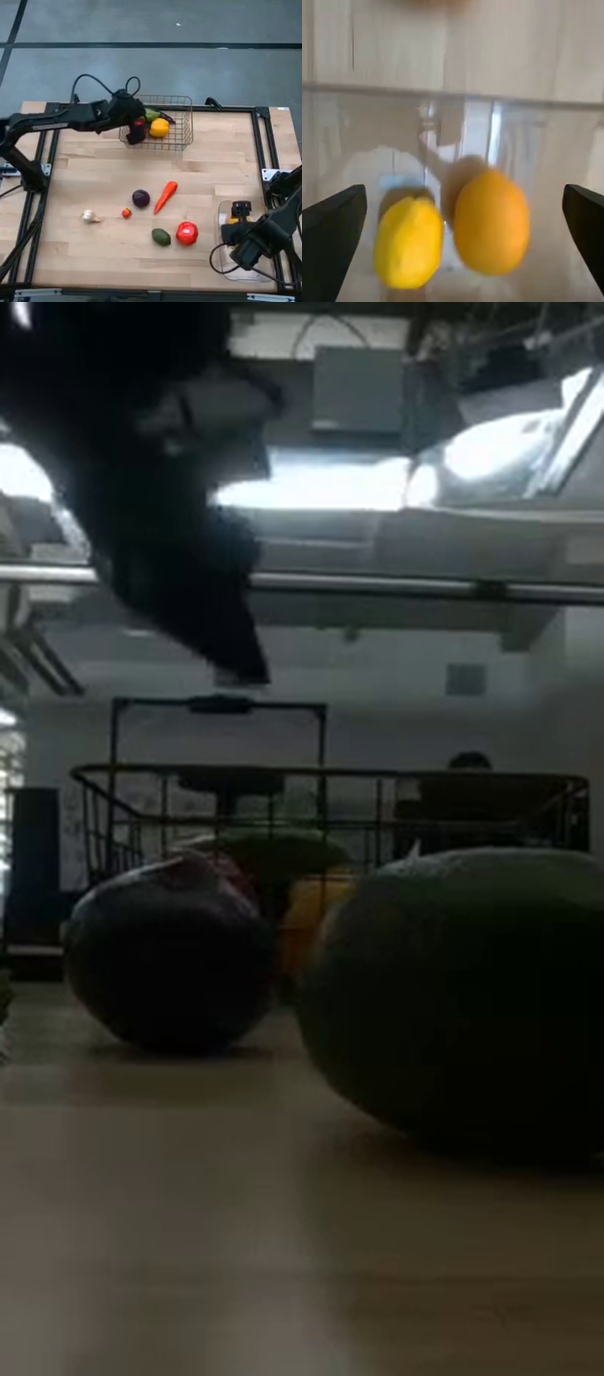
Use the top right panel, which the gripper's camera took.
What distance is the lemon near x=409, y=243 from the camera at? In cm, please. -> Around 17.6 centimetres
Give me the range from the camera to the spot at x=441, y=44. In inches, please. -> Around 8.1 inches
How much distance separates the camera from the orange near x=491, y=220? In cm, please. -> Around 18.6 centimetres
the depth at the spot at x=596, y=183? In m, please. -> Around 0.263 metres
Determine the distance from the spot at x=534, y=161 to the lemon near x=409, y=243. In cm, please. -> Around 13.0 centimetres
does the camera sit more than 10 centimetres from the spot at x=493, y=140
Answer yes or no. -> Yes
